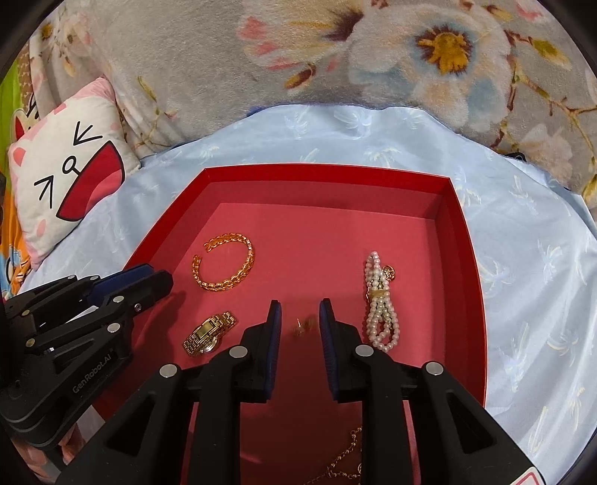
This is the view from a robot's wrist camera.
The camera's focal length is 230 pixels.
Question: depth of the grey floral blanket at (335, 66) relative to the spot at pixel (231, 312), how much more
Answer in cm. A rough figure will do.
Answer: 6 centimetres

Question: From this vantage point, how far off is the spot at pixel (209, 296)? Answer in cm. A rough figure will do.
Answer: 18 centimetres

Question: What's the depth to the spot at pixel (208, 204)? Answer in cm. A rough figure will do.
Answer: 24 centimetres

